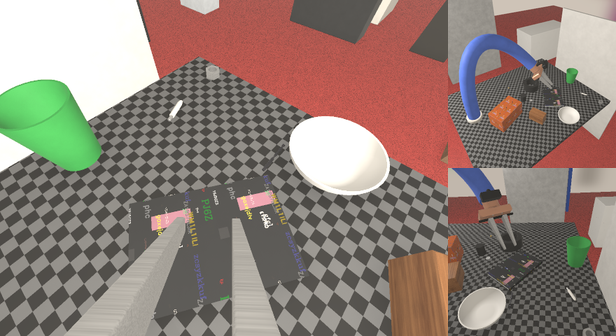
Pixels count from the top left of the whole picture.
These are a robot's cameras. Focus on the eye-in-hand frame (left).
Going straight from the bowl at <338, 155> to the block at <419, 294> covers 17.9 centimeters.
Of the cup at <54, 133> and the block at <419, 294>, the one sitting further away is the cup.
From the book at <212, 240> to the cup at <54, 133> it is 21.3 centimeters.
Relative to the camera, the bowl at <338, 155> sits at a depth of 30.4 centimeters.
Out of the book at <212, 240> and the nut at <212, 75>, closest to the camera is the book.
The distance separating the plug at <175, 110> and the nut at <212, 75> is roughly 11.2 centimeters.
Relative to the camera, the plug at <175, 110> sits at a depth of 35.0 centimeters.
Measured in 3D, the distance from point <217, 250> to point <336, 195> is 17.3 centimeters.
